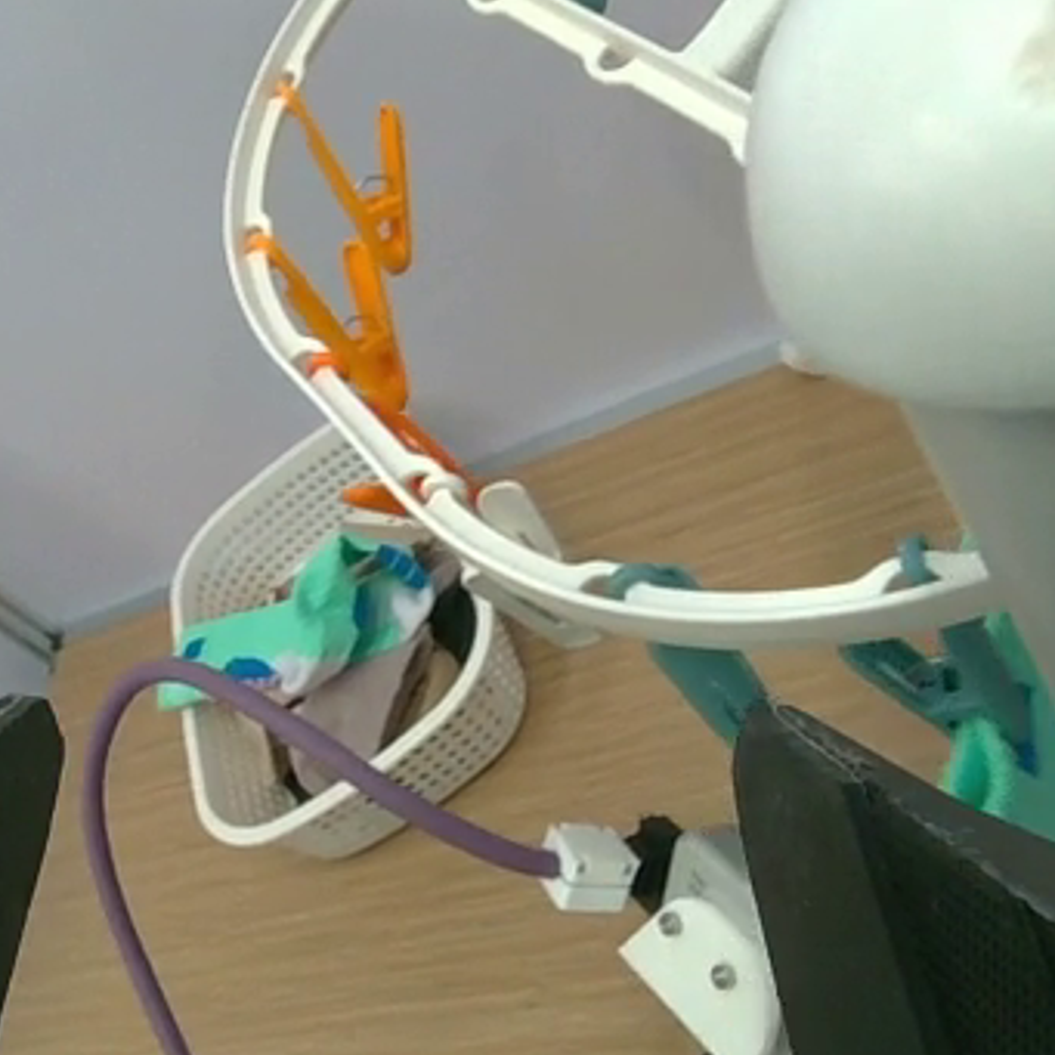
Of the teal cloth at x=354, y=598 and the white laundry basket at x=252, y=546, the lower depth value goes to the teal cloth.
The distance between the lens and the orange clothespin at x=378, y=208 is 0.416 m.
